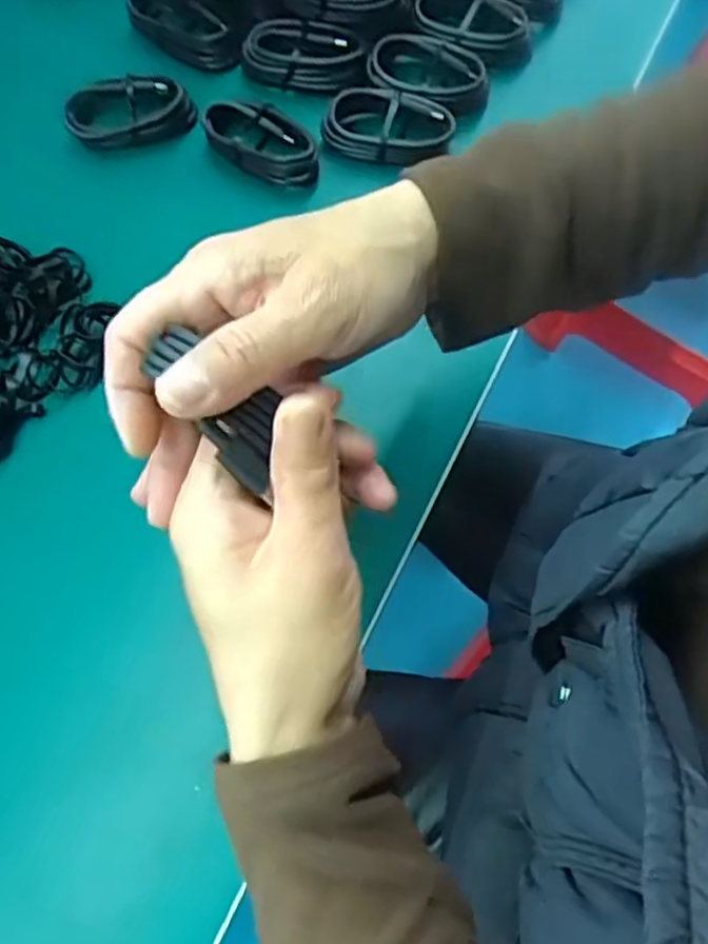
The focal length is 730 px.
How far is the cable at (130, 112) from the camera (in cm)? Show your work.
Edge pixels: (65, 126), (193, 101)
Real span ≈ 7.8 cm
Apparent span = sqrt((193 - 65)^2 + (126 - 101)^2) = 130 px
Distance = focal length * real span / apparent span = 730 * 7.8 / 130 = 43.8 cm
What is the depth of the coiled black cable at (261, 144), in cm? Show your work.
Edge pixels: (205, 113), (319, 170)
Real span ≈ 7.4 cm
Apparent span = sqrt((319 - 205)^2 + (170 - 113)^2) = 127 px
Distance = focal length * real span / apparent span = 730 * 7.4 / 127 = 42.5 cm
